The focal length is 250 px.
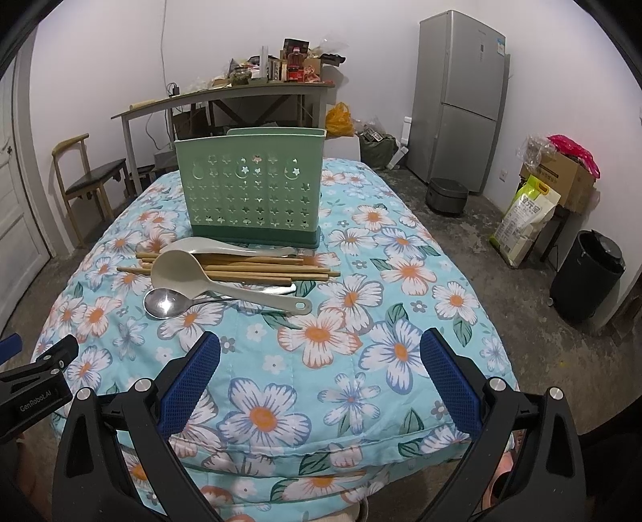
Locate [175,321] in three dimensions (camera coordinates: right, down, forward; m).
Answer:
(-0.138, 0.053, 0.206)

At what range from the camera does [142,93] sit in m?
1.381

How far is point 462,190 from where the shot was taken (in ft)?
4.686

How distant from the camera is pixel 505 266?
1.125 metres

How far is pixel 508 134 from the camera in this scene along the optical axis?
4.661 feet

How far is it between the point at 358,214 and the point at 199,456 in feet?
1.185

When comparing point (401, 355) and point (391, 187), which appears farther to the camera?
point (391, 187)

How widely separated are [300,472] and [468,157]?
89.66 inches

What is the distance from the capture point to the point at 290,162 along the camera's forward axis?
0.251 metres

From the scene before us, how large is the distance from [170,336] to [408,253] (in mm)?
290

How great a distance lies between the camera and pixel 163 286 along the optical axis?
0.746 feet

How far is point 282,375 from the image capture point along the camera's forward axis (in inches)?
7.06

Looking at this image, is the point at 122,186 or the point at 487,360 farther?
the point at 122,186

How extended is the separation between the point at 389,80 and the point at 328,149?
99.5cm

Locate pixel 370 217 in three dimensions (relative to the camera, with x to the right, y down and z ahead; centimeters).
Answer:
(8.1, -7.4, 36.8)

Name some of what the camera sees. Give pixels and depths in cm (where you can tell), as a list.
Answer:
- black bin [586, 275]
- beige ladle [189, 271]: 23.9 cm
- metal spoon [165, 303]: 21.7 cm
- floral-covered table [353, 386]: 17.5 cm
- fridge [462, 96]: 133.2 cm
- green perforated utensil holder [251, 195]: 27.8 cm

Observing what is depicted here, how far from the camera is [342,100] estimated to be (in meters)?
1.893

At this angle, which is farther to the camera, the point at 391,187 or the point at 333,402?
the point at 391,187
